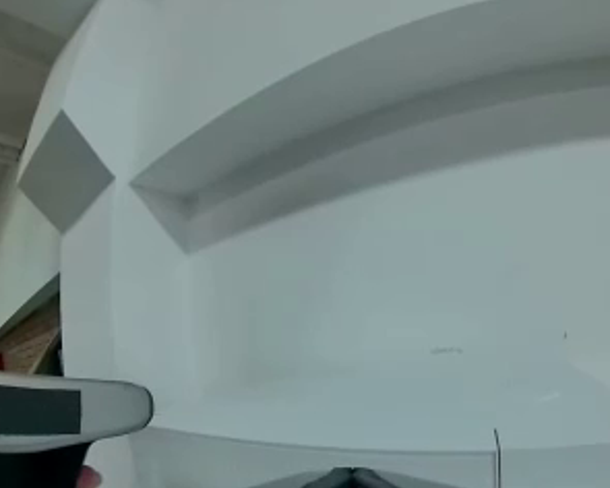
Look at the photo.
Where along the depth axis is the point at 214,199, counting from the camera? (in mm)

Roughly 772 mm

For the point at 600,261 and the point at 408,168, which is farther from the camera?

The point at 408,168

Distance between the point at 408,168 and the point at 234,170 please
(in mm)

Roughly 402 mm

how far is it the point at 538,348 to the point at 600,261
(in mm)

Roughly 155 mm

